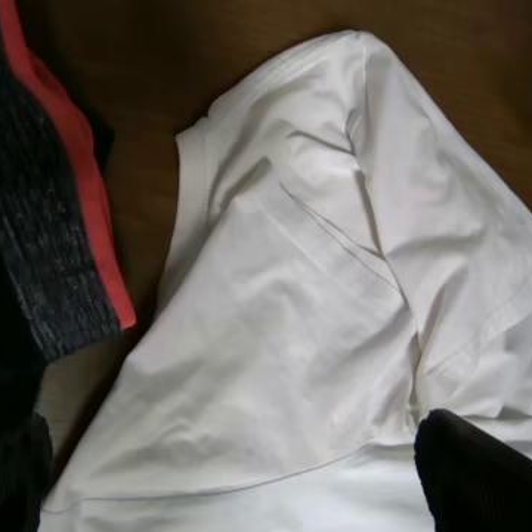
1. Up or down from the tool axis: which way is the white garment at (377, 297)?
down
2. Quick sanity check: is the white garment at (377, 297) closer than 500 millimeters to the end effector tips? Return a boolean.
true
